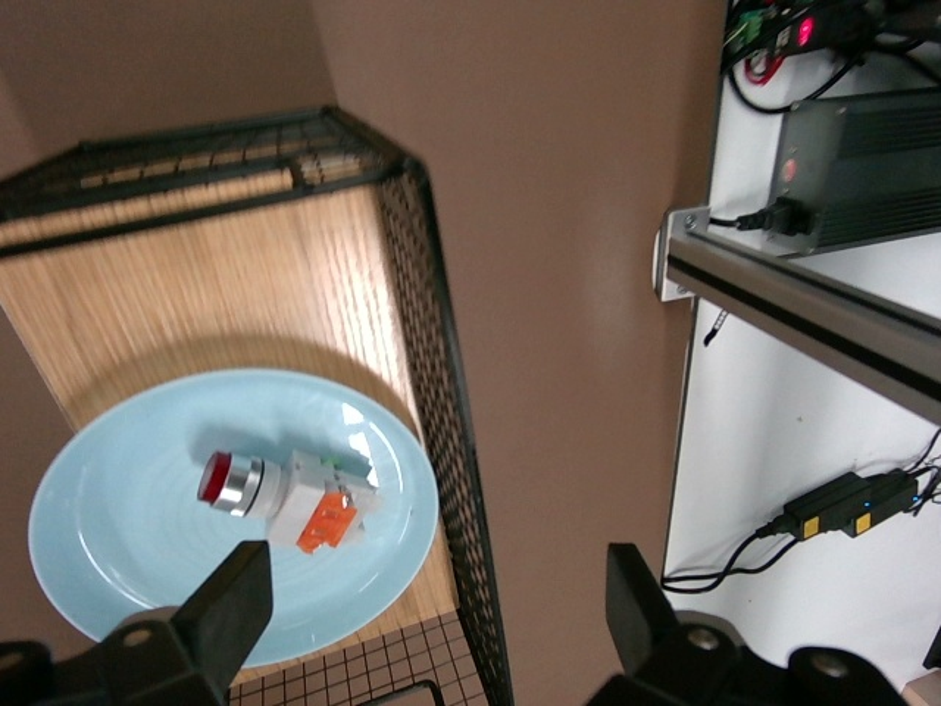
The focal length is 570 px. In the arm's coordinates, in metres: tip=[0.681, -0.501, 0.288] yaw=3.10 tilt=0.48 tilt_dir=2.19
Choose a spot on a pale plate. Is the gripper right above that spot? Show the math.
Pale plate: at (125, 543)
Going straight down, the gripper lands at: (368, 370)
Gap right in the picture ≈ -0.128 m
Gap up in the picture ≈ -0.074 m
Picture right, in the arm's axes = (cos(yaw), sin(yaw)) = (cos(3.10), sin(3.10)) = (-0.999, 0.042)
Picture up, in the arm's axes = (-sin(yaw), cos(yaw)) = (-0.042, -0.999)
Move = gap right * picture right + gap up * picture up = -0.128 * (-0.999, 0.042) + (-0.074) * (-0.042, -0.999) = (0.131, 0.069) m
Goal = tip + move = (0.681, -0.501) + (0.131, 0.069) = (0.812, -0.432) m
Distance to move = sqrt(0.131^2 + 0.069^2) = 0.148 m
Lined up (within 0.02 m)? 0.148 >= 0.02, so no
